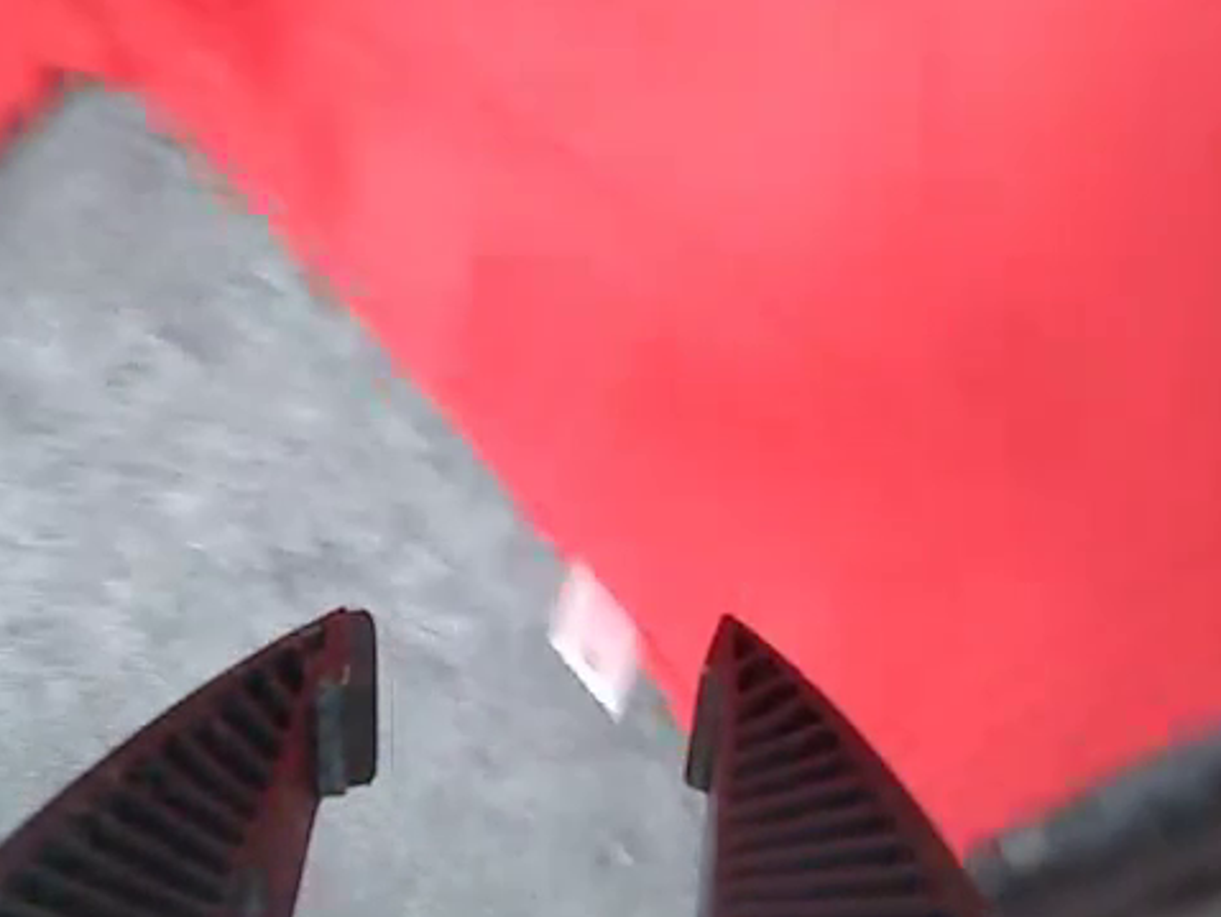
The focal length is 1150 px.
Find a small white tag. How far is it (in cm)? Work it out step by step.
Position in the image: (596, 634)
Edge pixels: (567, 665), (628, 614)
Size in pixels = sqrt((628 - 567)^2 + (665 - 614)^2) = 80 px
Real size ≈ 1.4 cm
Depth = focal length * real size / size in pixels = 1150 * 1.4 / 80 = 20.1 cm
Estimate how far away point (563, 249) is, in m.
0.168
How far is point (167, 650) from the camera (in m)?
0.206
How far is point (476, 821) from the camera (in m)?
0.223
